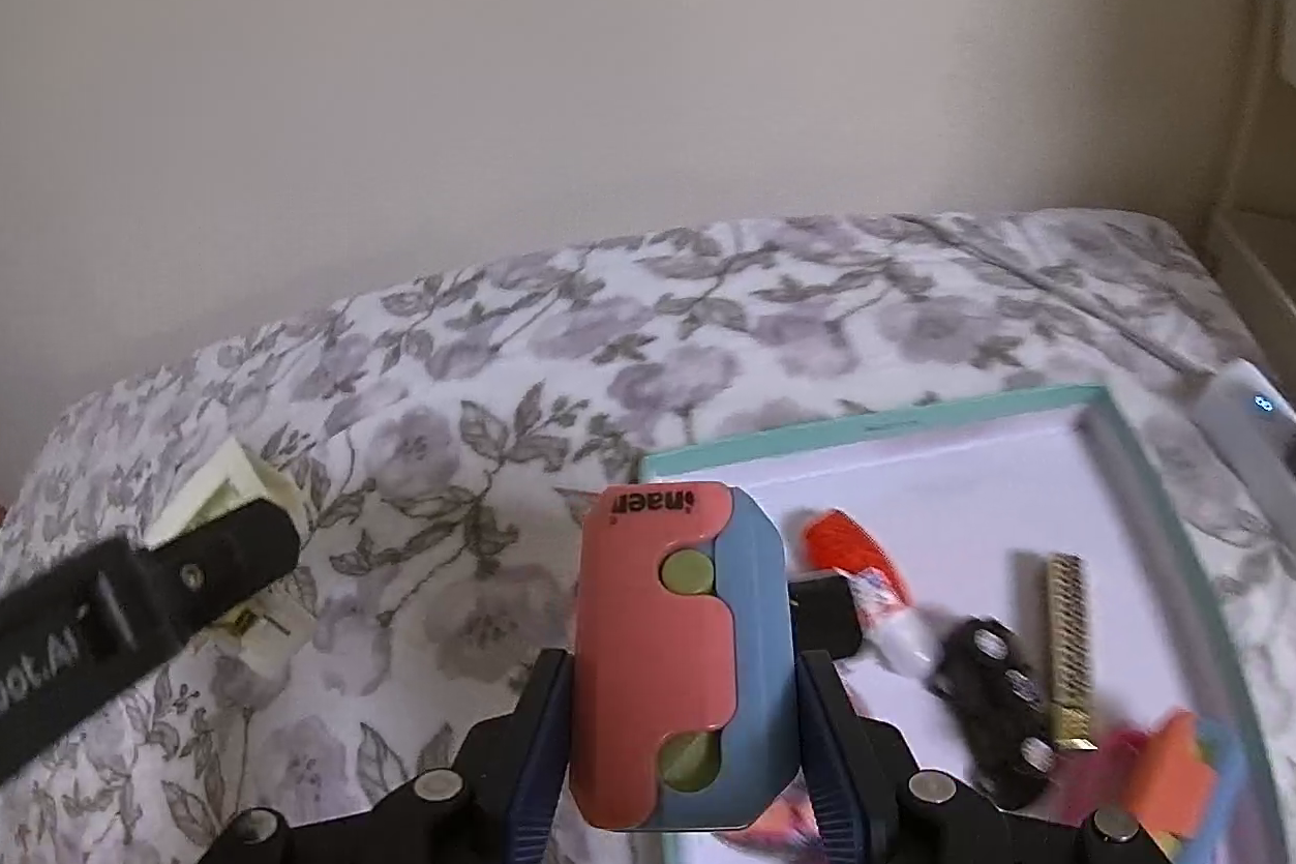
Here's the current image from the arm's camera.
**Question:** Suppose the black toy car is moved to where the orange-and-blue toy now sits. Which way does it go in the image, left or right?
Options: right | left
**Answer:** left

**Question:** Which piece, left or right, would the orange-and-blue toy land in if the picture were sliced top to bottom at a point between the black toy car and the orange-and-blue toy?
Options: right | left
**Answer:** left

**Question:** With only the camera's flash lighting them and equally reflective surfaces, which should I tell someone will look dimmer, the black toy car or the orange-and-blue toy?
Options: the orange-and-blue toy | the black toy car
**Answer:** the black toy car

